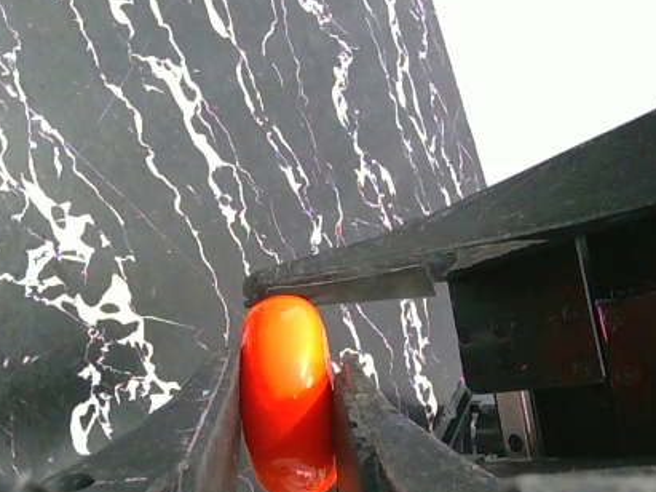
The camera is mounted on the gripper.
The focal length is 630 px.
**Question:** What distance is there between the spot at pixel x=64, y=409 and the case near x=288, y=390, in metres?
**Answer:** Around 0.141 metres.

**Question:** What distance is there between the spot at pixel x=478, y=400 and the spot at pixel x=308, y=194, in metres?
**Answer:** Around 0.266 metres.

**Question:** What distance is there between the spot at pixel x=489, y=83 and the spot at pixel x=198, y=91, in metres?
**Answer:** Around 0.444 metres.

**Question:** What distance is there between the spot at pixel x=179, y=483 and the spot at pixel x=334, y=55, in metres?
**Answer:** Around 0.414 metres.

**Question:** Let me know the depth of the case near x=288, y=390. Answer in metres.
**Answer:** Around 0.131 metres.

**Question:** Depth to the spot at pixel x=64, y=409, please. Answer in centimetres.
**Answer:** Around 23.2 centimetres.

